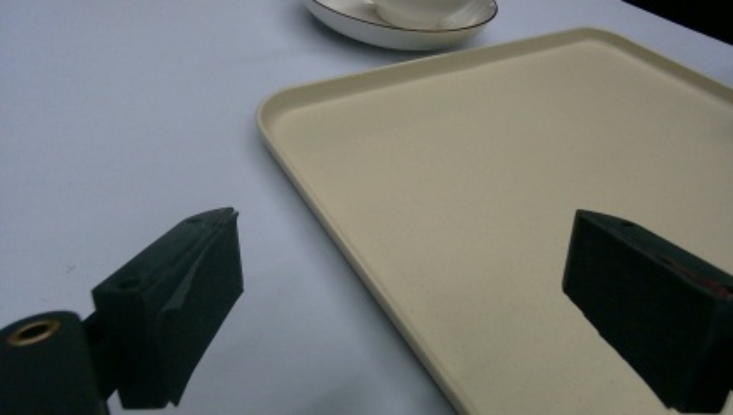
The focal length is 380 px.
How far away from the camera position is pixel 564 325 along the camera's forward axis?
0.160m

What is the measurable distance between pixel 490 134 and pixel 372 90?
3.36 inches

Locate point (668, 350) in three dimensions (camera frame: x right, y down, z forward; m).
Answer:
(0.055, 0.026, 0.068)

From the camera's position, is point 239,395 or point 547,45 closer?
point 239,395

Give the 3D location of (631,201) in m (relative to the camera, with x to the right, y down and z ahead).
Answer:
(0.159, -0.003, 0.221)

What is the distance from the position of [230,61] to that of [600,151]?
0.878 ft

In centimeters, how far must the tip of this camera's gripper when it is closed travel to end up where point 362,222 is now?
7.1

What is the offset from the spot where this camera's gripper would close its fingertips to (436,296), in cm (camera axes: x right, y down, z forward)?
(2.0, 3.2, 4.9)

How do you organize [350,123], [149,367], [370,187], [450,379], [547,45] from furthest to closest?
[547,45], [350,123], [370,187], [450,379], [149,367]

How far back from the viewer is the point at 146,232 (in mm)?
167

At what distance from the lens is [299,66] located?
281mm

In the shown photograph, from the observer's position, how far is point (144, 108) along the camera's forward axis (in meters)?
0.225

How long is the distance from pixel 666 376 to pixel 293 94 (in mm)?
217

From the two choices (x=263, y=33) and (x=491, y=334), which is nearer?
(x=491, y=334)

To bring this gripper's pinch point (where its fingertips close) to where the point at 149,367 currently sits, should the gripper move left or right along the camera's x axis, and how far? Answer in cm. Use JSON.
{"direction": "left", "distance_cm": 4.6}

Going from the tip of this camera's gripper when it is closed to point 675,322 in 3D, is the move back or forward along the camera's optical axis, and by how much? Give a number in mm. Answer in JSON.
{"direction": "back", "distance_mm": 46}

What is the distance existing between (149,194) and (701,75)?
442 millimetres

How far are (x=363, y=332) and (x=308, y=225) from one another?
0.059m

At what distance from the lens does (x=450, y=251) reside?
177 mm

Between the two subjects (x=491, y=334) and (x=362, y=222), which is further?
(x=362, y=222)

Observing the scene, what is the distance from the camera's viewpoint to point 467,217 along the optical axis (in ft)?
0.636

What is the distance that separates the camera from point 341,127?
0.757 feet

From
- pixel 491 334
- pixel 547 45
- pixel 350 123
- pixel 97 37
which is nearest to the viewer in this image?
pixel 491 334

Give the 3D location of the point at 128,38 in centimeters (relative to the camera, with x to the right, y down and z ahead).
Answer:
(-17.6, -12.5, 27.6)

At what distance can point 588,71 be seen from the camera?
13.05 inches

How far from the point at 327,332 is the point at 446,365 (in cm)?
4.7

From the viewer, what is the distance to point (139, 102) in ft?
0.747
